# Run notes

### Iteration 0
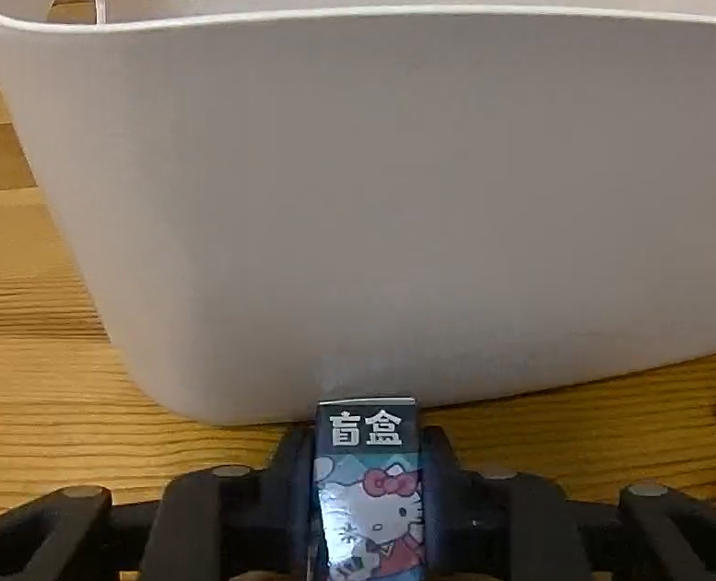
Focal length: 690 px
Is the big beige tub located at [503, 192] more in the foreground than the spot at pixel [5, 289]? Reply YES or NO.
YES.

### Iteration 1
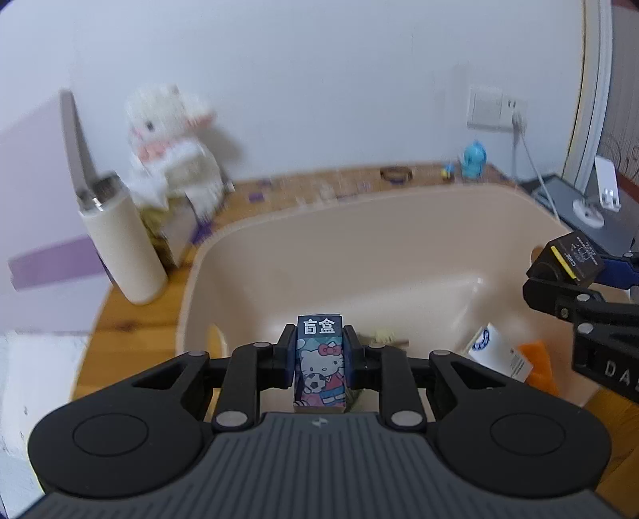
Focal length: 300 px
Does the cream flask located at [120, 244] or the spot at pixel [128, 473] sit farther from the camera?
The cream flask located at [120, 244].
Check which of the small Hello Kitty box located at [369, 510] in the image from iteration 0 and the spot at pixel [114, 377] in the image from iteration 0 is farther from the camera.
The spot at pixel [114, 377] in the image from iteration 0.
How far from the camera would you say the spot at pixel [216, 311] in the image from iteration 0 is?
12.7 centimeters.
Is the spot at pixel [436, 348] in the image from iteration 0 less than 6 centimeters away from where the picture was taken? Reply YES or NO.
NO.
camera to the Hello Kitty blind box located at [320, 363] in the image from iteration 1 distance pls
11.9 centimeters.
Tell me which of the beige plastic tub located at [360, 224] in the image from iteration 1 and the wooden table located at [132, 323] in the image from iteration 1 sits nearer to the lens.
The beige plastic tub.
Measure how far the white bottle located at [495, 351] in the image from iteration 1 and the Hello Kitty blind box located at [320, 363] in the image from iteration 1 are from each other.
16.0 centimeters.
